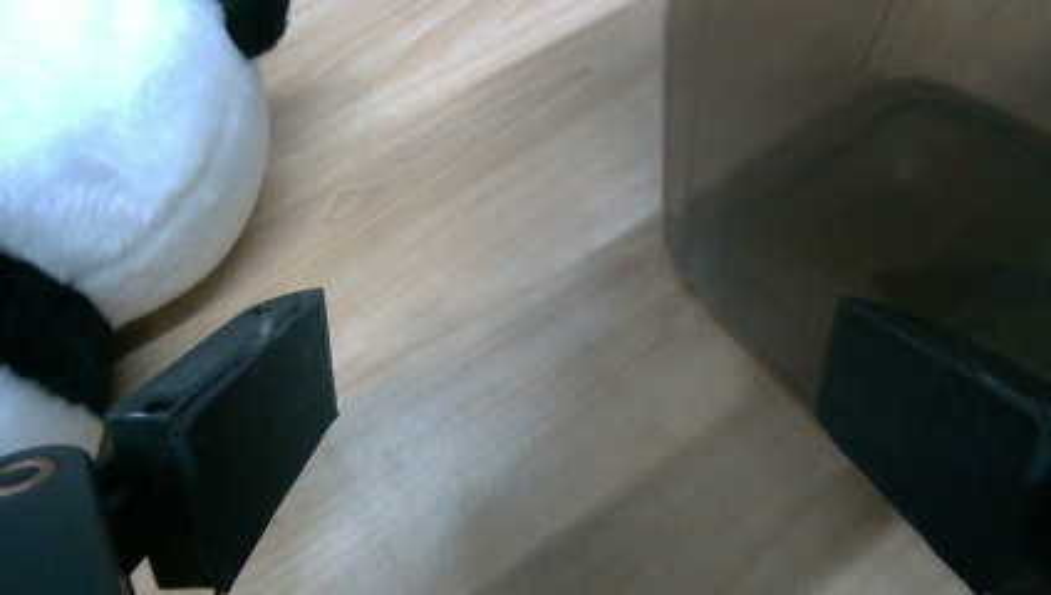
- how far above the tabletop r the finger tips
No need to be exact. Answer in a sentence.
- The fingertips are 4 centimetres off the tabletop.
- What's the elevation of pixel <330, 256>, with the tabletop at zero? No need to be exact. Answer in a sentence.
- Pixel <330, 256> is 0 centimetres above the tabletop.
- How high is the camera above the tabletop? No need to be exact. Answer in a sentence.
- The lens's height over the tabletop is 14 centimetres.
